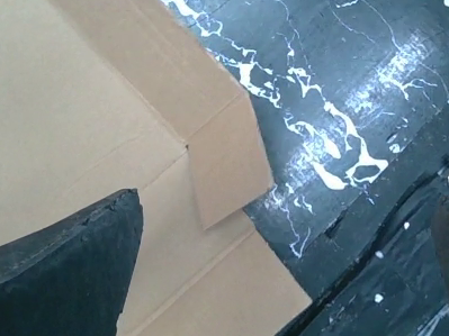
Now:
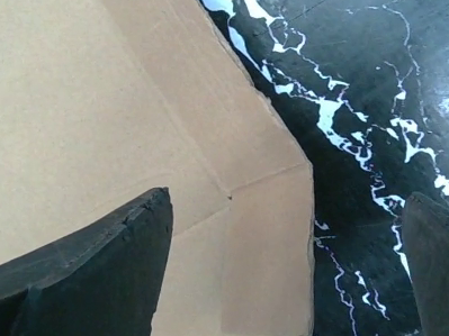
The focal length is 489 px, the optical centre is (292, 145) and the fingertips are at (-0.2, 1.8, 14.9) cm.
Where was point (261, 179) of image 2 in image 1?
[211, 118]
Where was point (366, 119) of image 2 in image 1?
[272, 72]
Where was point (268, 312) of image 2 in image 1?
[240, 196]
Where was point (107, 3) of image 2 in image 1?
[74, 16]
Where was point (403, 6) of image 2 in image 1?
out of view
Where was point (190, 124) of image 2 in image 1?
[149, 96]
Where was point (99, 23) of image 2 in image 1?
[67, 32]
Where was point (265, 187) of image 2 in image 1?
[215, 123]
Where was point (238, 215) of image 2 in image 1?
[197, 153]
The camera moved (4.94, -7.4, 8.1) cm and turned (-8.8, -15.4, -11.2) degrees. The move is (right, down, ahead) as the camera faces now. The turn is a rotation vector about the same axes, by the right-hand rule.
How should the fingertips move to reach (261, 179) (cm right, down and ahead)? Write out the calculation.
In image 1: (211, 118)
Lens distortion: small
Without the rotation = (211, 118) rotated by (8.8, 15.4, 11.2) degrees = (357, 39)
Shift in y = 39 - 179 = -140 px
Pixels from centre = 39 - 145 = -106 px
Depth = (focal length * move down - pixels from centre * move ahead) / shift = (489 * (-7.4) - (-106) * 8.1) / (-140) = (-3618.6 - (-858.6)) / (-140) = -2760 / (-140) = 19.7 cm
Right of the camera = (x - centre x) * depth / focal length = (261 - 292) * 19.7 / 489 = -1.2 cm
Down from the camera = (y - centre y) * depth / focal length = (179 - 145) * 19.7 / 489 = 1.4 cm
Offset = (right, down, depth) - fingertips = (-1.2, 1.4, 19.7) - (-0.2, 1.8, 14.9) = (-1.0, -0.4, 4.8) cm
Between the fingers? no
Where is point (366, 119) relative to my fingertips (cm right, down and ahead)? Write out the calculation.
In image 1: (272, 72)
Lens distortion: small
Without the rotation = (272, 72) rotated by (8.8, 15.4, 11.2) degrees = (430, 0)
Shift in y = 0 - 119 = -119 px
Pixels from centre = 0 - 145 = -145 px
Depth = (focal length * move down - pixels from centre * move ahead) / shift = (489 * (-7.4) - (-145) * 8.1) / (-119) = (-3618.6 - (-1174.5)) / (-119) = -2444.1 / (-119) = 20.5 cm
Right of the camera = (x - centre x) * depth / focal length = (366 - 292) * 20.5 / 489 = 3.1 cm
Down from the camera = (y - centre y) * depth / focal length = (119 - 145) * 20.5 / 489 = -1.1 cm
Offset = (right, down, depth) - fingertips = (3.1, -1.1, 20.5) - (-0.2, 1.8, 14.9) = (3.3, -2.9, 5.6) cm
Between the fingers? no
